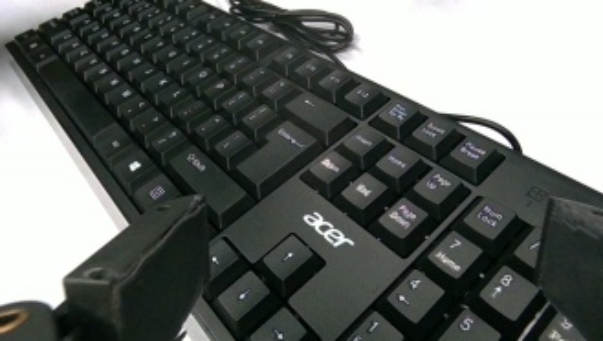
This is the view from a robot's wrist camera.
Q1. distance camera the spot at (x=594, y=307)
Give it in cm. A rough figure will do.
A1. 7 cm

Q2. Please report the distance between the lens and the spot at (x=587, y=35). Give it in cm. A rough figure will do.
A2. 22 cm

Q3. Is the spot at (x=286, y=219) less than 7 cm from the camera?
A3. no

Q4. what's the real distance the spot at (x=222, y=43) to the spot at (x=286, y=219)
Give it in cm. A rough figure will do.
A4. 15 cm

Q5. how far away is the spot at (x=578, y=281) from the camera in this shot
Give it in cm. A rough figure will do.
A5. 7 cm

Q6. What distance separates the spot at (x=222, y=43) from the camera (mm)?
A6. 255 mm

